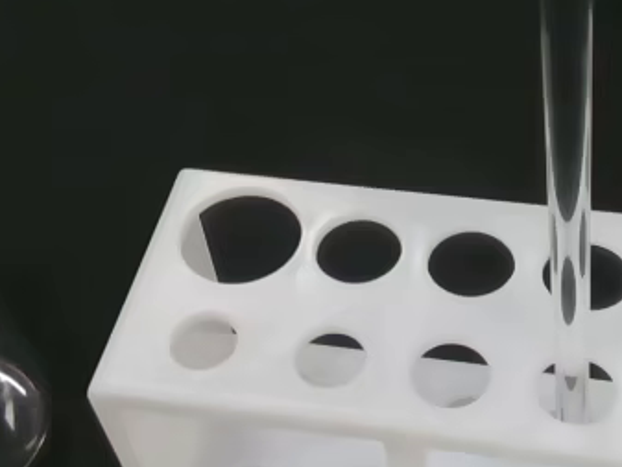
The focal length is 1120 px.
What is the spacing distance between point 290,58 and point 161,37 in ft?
0.18

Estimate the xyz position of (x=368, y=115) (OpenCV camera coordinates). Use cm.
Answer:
(2.2, -4.6, 43.4)

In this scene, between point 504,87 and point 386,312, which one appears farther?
point 504,87

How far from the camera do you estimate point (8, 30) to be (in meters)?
0.48

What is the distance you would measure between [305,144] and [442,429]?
19.9 cm

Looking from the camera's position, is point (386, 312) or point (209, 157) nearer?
point (386, 312)

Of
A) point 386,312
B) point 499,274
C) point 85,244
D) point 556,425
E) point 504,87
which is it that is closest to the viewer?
point 556,425

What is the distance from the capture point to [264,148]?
428 millimetres

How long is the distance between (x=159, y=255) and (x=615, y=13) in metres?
0.26

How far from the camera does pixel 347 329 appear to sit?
0.27 m

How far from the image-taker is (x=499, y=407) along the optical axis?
0.25 metres

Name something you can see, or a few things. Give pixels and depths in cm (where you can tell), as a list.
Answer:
- white test tube rack (598, 408): 25.4 cm
- clear glass rod (565, 141)

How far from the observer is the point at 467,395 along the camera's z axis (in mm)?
342

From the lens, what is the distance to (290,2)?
48.1cm

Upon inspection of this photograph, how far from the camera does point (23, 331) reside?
38.6 centimetres

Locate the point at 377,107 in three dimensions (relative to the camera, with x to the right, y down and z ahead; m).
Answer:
(0.026, -0.049, 0.436)

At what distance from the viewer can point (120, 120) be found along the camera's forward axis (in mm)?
445

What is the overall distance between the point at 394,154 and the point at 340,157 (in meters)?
0.02
